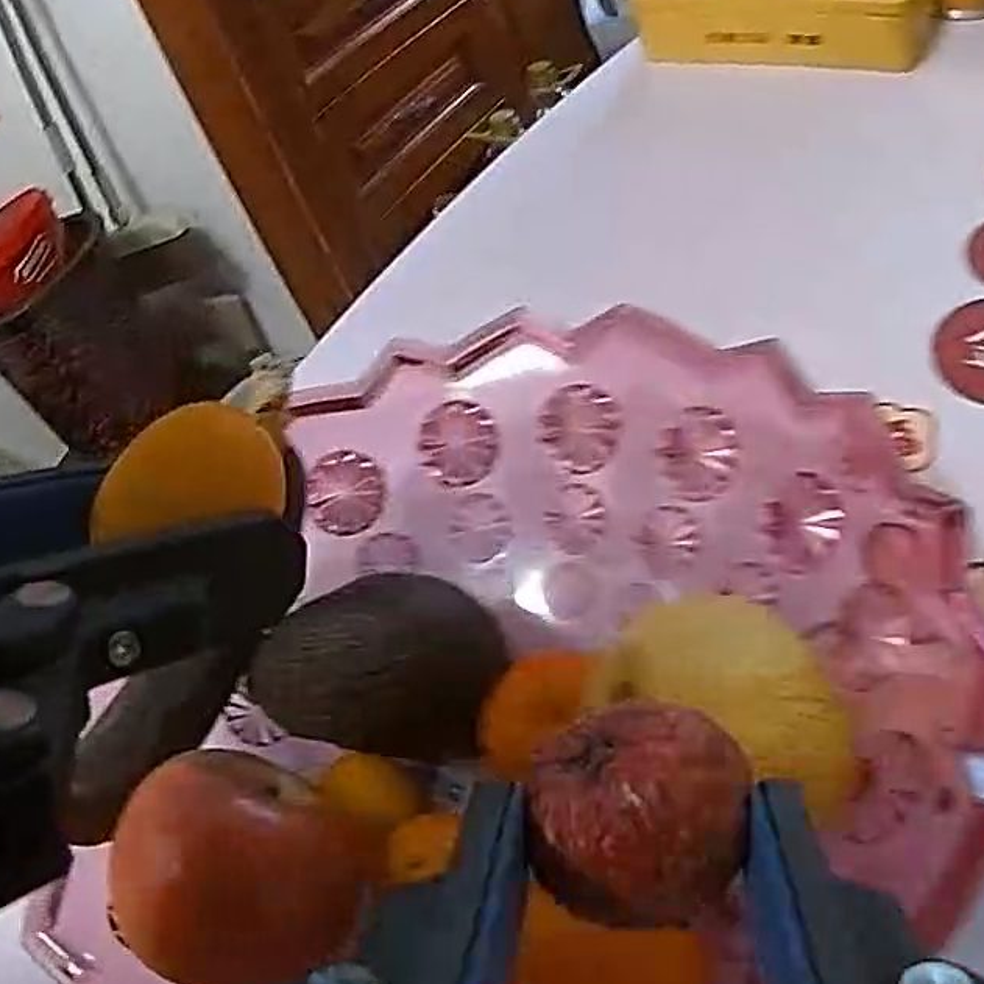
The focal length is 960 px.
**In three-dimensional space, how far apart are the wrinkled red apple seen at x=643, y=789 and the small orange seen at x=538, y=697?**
About 14.9 centimeters

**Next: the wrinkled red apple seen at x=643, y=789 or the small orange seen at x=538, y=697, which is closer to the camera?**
The wrinkled red apple

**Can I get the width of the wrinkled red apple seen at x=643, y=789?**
About 2.6 centimeters

